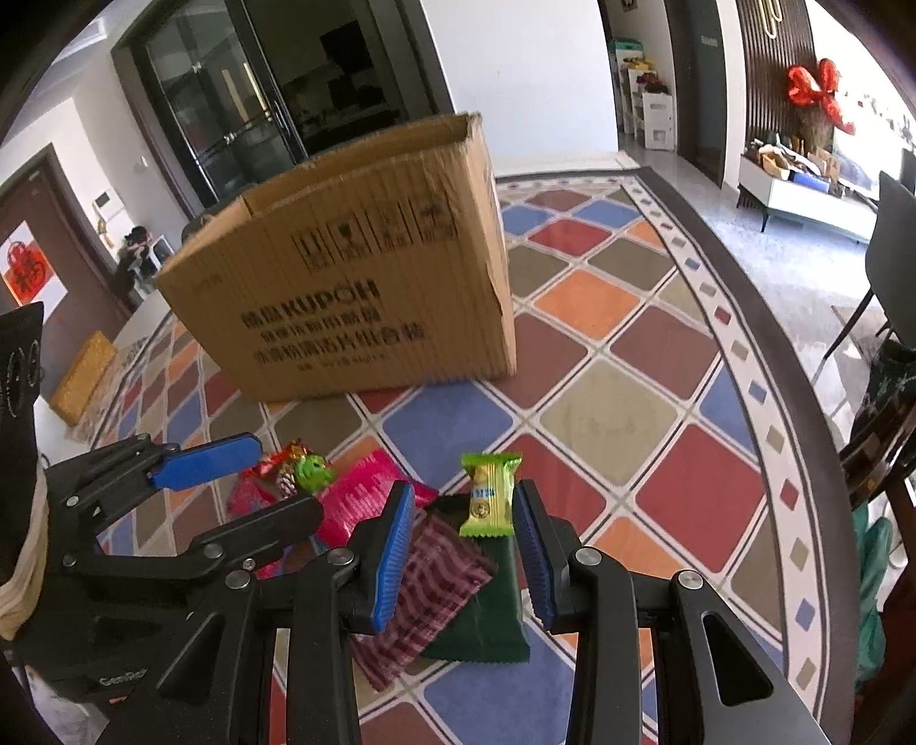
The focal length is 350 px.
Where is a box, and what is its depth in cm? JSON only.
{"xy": [343, 287], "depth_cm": 17.4}
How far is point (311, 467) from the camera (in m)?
0.200
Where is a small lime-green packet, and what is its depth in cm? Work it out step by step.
Position in the image: (489, 493)
Endpoints: (489, 537), (491, 453)
Size in the image = √((491 − 489)² + (537 − 453)²) = 84 px
Real size ≈ 4.1 cm
Depth = focal length × real size / size in the image = 350 × 4.1 / 84 = 17.1 cm
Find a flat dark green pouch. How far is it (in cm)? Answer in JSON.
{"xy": [486, 619], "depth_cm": 14.1}
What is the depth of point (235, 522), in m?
0.096
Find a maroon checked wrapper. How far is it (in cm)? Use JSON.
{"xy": [424, 585], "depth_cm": 15.1}
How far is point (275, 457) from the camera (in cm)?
22.4
